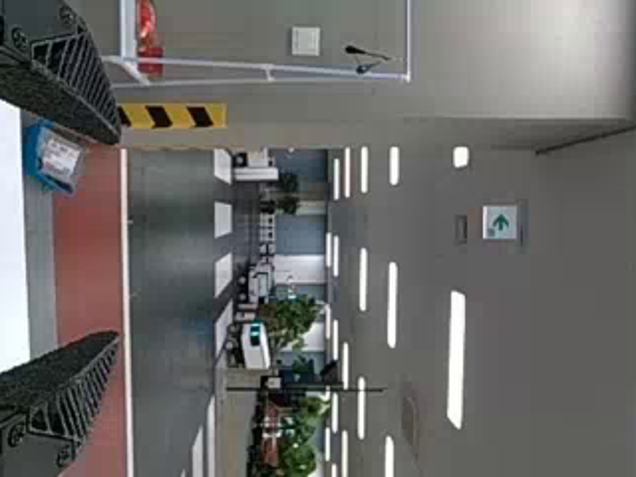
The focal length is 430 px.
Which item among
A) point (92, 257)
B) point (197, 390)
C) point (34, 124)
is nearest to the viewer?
point (34, 124)

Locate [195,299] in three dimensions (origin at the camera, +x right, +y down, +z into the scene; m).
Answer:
(-1.489, 0.739, 5.144)

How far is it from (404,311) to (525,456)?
3002 millimetres

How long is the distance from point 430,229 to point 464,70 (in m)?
3.090

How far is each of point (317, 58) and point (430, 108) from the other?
0.556 meters

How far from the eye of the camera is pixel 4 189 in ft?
1.265

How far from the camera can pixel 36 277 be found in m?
1.831

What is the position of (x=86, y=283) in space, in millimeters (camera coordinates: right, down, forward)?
(-1305, 253, 2328)

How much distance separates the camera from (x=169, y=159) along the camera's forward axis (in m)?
4.043

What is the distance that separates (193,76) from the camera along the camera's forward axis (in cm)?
186.8

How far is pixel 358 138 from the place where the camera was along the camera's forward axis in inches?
93.41

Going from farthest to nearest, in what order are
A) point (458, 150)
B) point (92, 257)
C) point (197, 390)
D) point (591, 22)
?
point (197, 390) → point (458, 150) → point (92, 257) → point (591, 22)

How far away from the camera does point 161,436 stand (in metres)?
3.734

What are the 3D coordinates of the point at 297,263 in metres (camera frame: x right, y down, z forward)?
(-0.604, 0.700, 12.134)

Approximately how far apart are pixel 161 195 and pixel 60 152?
206.4 cm

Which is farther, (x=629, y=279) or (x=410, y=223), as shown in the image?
(x=410, y=223)

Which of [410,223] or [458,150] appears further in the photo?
[410,223]

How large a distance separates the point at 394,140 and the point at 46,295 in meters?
1.981

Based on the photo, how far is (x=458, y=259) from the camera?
4170mm

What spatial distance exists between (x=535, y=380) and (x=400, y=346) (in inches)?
131.23

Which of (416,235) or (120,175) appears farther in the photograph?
(416,235)

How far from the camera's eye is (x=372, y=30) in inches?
76.63

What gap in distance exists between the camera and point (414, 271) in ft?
18.245
